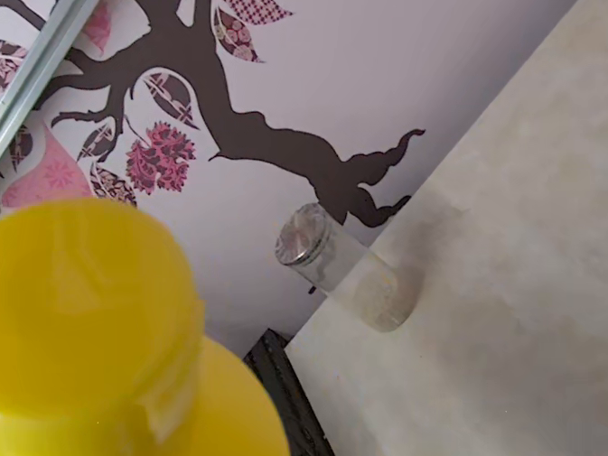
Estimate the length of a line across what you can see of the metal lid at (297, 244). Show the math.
True size ~ 6.8 cm
Edges: (285, 266), (319, 206)
Apparent size = sqrt((319 - 285)**2 + (266 - 206)**2) = 69 px
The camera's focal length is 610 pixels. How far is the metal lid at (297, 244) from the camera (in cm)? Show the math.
Distance = focal length * true size / apparent size = 610 * 6.8 / 69 = 60.1 cm
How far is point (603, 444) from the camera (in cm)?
45.6
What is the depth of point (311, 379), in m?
0.75
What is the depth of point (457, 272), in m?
0.65
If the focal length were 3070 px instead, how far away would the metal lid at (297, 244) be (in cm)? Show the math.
Distance = focal length * true size / apparent size = 3070 * 6.8 / 69 = 302.6 cm
